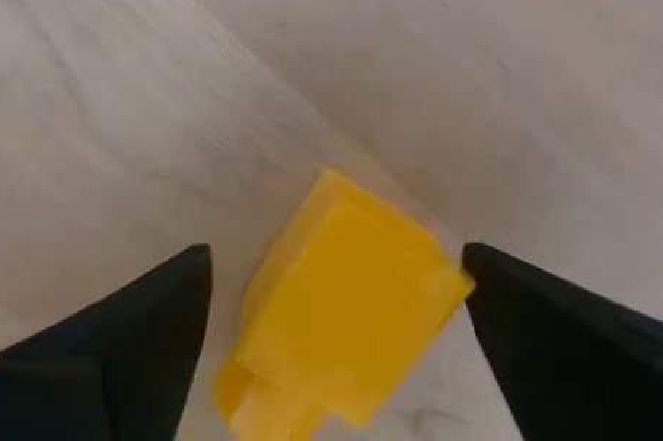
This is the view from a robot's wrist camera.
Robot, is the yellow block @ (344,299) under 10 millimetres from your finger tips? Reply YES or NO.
NO
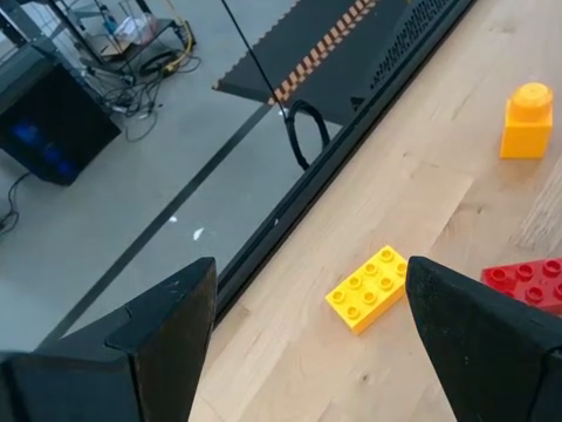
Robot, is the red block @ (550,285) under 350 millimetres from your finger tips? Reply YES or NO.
YES
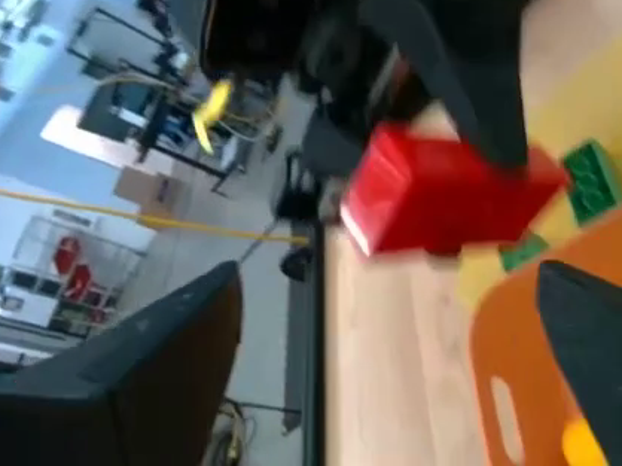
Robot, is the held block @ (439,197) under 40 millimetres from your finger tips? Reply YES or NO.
YES
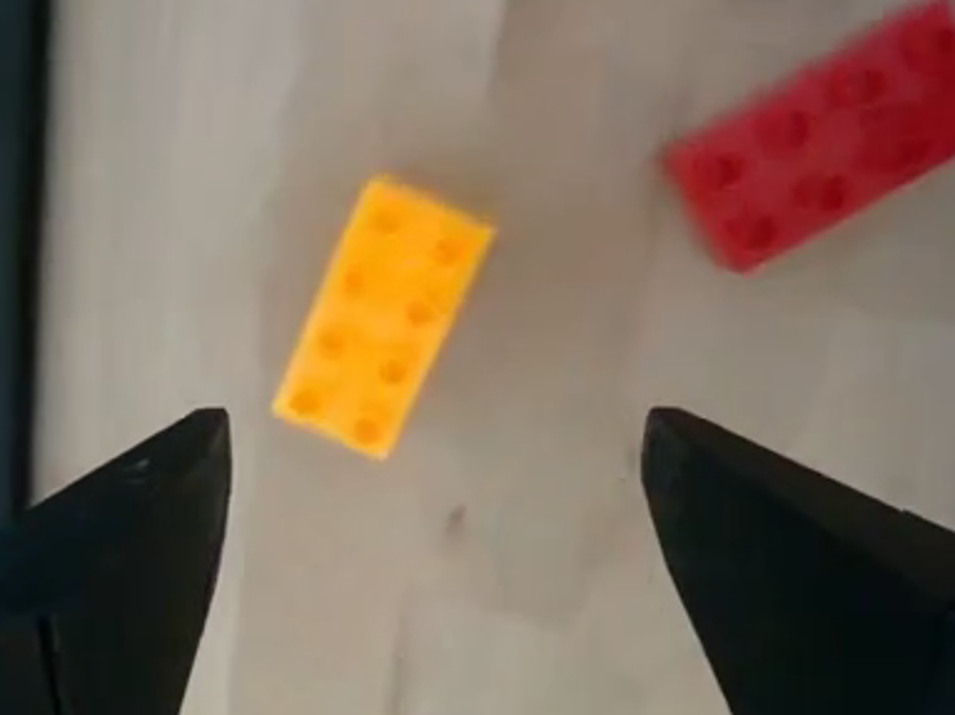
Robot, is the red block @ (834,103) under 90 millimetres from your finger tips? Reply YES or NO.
NO
